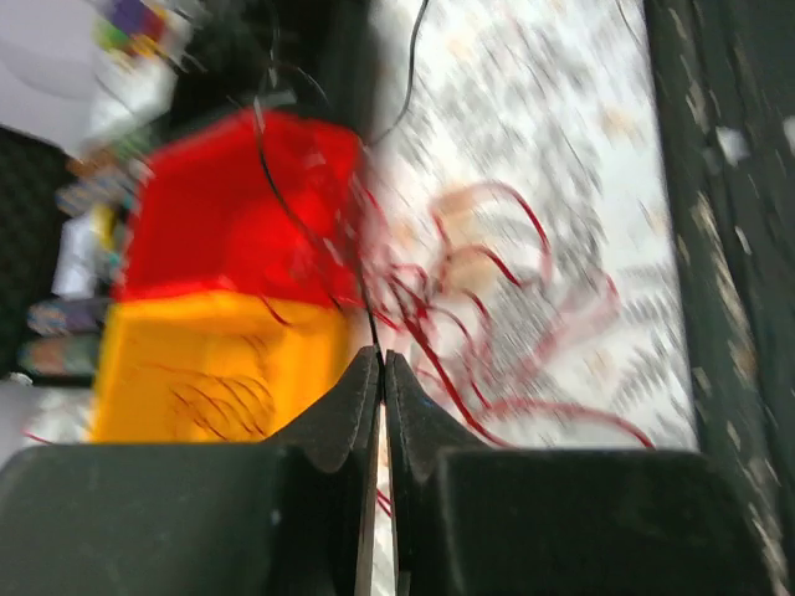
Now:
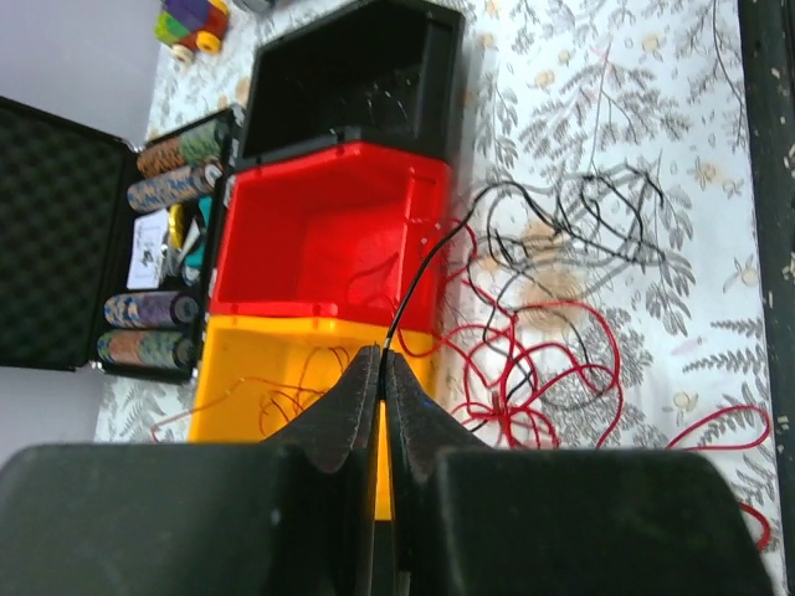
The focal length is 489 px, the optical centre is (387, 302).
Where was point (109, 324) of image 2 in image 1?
[34, 333]
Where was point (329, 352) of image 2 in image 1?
[241, 340]
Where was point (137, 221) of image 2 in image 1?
[66, 224]
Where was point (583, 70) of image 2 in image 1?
[487, 27]
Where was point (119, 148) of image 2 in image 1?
[55, 154]
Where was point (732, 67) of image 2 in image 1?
[629, 11]
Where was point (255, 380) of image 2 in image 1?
[167, 376]
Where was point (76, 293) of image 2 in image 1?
[2, 303]
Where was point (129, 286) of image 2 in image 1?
[54, 291]
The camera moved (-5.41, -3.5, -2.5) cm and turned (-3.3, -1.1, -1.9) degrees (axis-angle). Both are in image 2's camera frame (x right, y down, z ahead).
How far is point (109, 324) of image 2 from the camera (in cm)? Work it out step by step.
Match in image 1: (34, 333)
Lens distortion: small
With the camera's turn undone = (34, 333) rotated by (3.3, 1.1, 1.9) degrees = (48, 293)
Parallax in x = 48 - 109 = -61 px
Pixels from centre = 48 - 387 = -339 px
Depth = (focal length × move right - pixels from centre × move ahead) / parallax = (489 × (-5.41) - (-339) × (-2.5)) / (-61) = (-2645.49 - 847.5) / (-61) = -3492.99 / (-61) = 57.3 cm
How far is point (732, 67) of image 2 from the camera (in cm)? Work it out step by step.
Match in image 1: (629, 11)
Lens distortion: small
With the camera's turn undone = (629, 11) rotated by (3.3, 1.1, 1.9) degrees = (661, -23)
Parallax in y = -23 - 67 = -90 px
Pixels from centre = -23 - 302 = -325 px
Depth = (focal length × move down - pixels from centre × move ahead) / parallax = (489 × (-3.5) - (-325) × (-2.5)) / (-90) = (-1711.5 - 812.5) / (-90) = -2524 / (-90) = 28.0 cm
